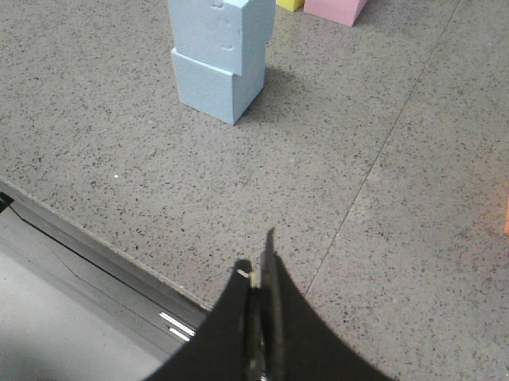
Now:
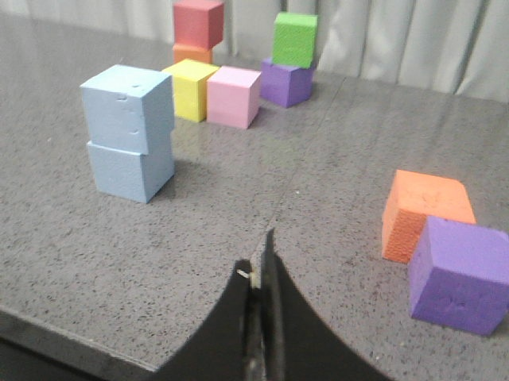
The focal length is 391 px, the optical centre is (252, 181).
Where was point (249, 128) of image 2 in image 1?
[354, 25]
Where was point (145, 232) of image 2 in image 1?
[233, 163]
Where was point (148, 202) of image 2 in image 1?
[235, 124]
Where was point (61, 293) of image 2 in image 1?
[150, 227]
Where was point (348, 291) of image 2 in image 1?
[458, 272]
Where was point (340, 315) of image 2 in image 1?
[445, 301]
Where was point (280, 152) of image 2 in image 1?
[392, 65]
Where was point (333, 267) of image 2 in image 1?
[443, 239]
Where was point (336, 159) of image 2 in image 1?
[463, 83]
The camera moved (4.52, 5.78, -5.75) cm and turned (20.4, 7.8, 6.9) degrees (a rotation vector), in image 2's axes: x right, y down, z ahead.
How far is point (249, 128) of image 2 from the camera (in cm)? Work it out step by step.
In image 1: (354, 25)
Lens distortion: small
Corrected for the turn = (354, 25) rotated by (-20.4, -7.8, -6.9) degrees = (284, 167)
Parallax in y = 167 − 128 = 39 px
Pixels from centre = 167 − 181 = -14 px
Depth = (focal length × move down − pixels from centre × move ahead) / parallax = (391 × 5.78 − (-14) × (-5.75)) / 39 = (2259.98 − 80.5) / 39 = 2179.48 / 39 = 55.9 cm
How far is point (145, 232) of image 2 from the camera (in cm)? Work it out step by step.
In image 1: (233, 163)
Lens distortion: small
Corrected for the turn = (233, 163) rotated by (-20.4, -7.8, -6.9) degrees = (183, 313)
Parallax in y = 313 − 232 = 81 px
Pixels from centre = 313 − 181 = 132 px
Depth = (focal length × move down − pixels from centre × move ahead) / parallax = (391 × 5.78 − 132 × (-5.75)) / 81 = (2259.98 − (-759)) / 81 = 3018.98 / 81 = 37.3 cm
